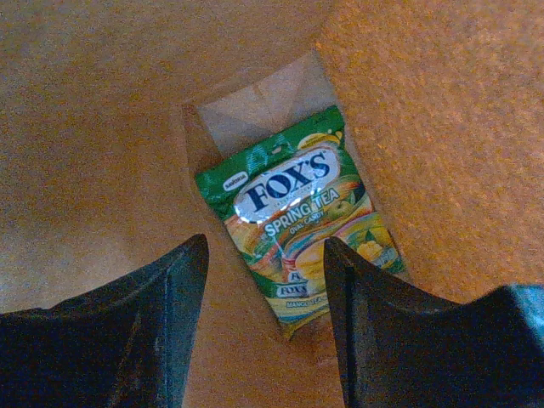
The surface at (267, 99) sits twelve inches from the camera.
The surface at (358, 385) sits four inches from the camera.
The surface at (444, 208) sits eight inches from the camera.
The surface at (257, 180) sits eleven inches from the camera.
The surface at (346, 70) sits ten inches from the camera.
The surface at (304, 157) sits twelve inches from the camera.
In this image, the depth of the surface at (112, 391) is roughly three inches.
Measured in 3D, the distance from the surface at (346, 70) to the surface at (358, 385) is nine inches.
